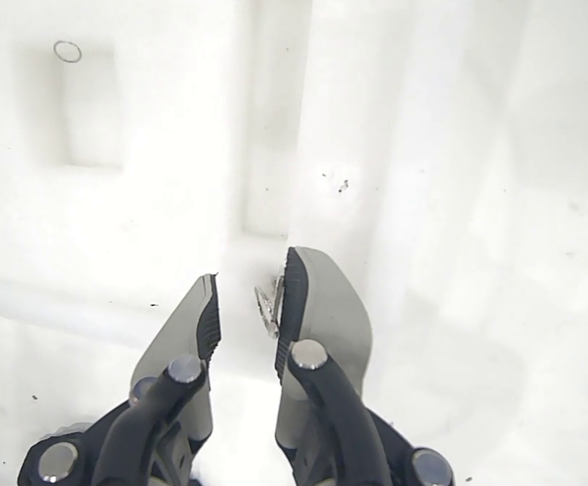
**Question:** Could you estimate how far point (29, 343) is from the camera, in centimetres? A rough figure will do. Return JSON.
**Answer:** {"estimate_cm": 21}

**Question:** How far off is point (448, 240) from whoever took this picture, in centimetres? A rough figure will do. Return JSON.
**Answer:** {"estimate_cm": 16}

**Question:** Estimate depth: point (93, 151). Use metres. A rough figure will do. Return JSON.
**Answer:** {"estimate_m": 0.14}

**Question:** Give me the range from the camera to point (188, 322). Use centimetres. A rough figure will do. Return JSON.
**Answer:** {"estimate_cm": 10}

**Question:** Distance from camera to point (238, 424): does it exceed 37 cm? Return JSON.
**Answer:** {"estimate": false}

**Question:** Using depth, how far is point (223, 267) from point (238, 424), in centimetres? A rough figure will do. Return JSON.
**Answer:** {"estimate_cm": 12}

